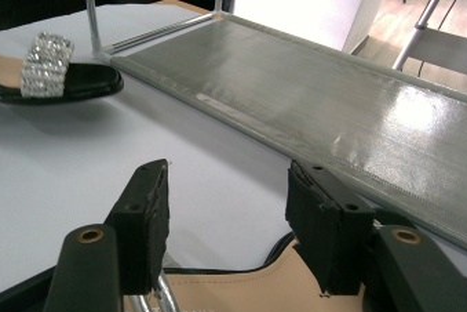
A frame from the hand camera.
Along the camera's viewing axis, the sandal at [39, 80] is 244 mm out.
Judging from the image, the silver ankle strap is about 55 mm long.
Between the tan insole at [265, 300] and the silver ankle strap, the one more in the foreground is the tan insole.
